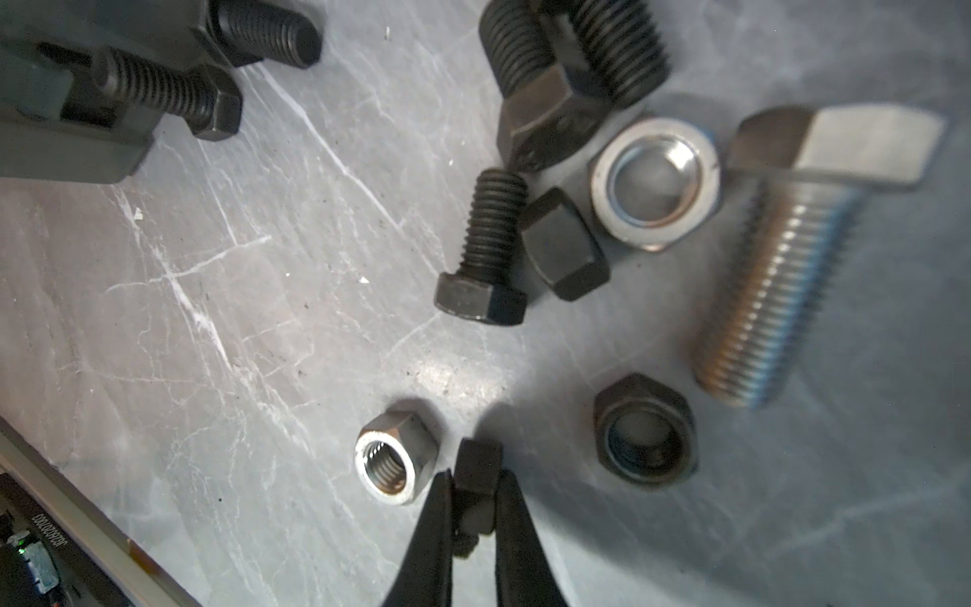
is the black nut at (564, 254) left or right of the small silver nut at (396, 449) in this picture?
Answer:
Right
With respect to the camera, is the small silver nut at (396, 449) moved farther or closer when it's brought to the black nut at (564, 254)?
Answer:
Closer
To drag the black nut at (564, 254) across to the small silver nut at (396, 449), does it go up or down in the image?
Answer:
Down
